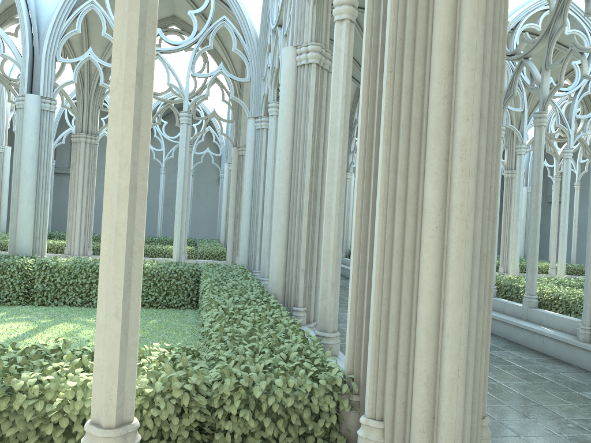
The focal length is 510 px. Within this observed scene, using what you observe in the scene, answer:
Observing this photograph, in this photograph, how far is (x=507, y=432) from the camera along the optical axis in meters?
4.75

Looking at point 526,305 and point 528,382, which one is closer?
point 528,382

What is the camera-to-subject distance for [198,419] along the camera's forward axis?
291 cm

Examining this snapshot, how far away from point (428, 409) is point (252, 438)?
1.05 meters

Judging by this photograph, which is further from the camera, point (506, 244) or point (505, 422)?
point (506, 244)

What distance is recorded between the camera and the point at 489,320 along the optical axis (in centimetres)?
287

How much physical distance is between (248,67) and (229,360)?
8.73 meters

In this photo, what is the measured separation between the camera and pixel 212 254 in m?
15.9

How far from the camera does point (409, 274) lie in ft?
8.81

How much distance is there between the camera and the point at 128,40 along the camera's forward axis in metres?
2.44

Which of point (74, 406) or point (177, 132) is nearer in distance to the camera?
point (74, 406)

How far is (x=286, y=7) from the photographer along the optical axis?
8.13 m

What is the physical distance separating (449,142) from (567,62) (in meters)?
7.48

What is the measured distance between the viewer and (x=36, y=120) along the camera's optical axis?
10.0m

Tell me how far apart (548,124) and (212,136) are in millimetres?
16501

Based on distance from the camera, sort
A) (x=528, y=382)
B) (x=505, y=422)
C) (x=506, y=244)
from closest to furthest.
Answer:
(x=505, y=422), (x=528, y=382), (x=506, y=244)

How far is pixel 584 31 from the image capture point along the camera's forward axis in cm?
1255

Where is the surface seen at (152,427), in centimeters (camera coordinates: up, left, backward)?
(-114, 80, -284)

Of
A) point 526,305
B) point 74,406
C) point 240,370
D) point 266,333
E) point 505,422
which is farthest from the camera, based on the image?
point 526,305

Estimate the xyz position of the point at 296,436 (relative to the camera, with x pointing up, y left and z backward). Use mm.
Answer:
(-1279, -5, -3045)

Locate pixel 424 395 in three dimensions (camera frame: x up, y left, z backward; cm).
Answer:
(-89, -66, -260)

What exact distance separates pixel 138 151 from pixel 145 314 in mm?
7117

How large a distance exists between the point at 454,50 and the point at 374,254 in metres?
1.13
